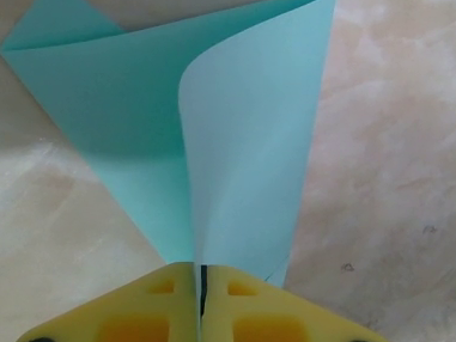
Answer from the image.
**Please check if the fingers are aligned to the paper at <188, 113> within 1 cm. (Y/N)**
N.

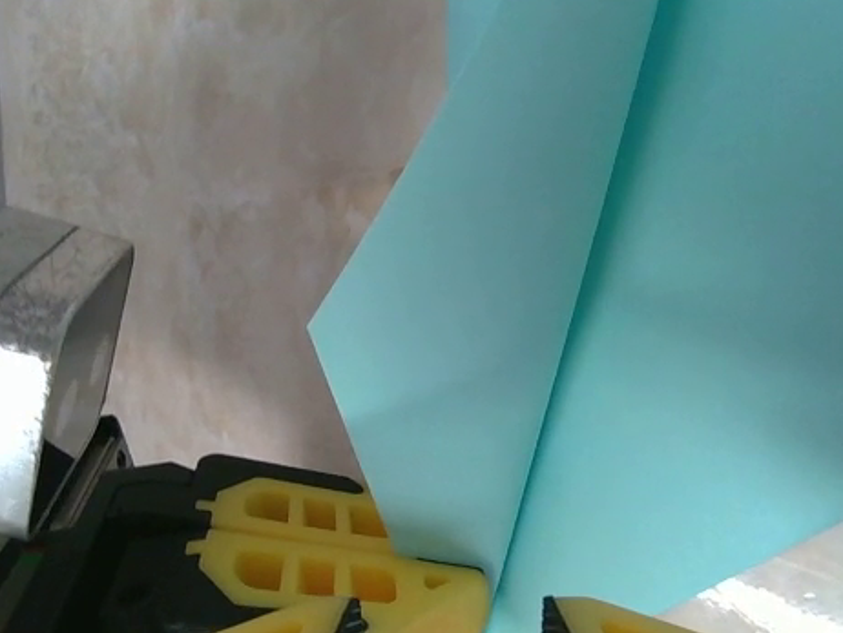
**Please check if the fingers are aligned to the paper at <624, 438> within 2 cm. (Y/N)**
N.

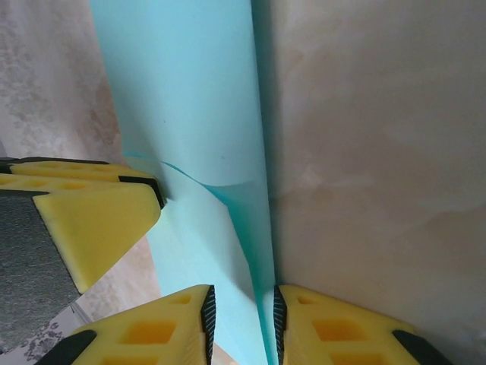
**Please check if the fingers are aligned to the paper at <181, 62> within 3.4 cm. (Y/N)**
N.

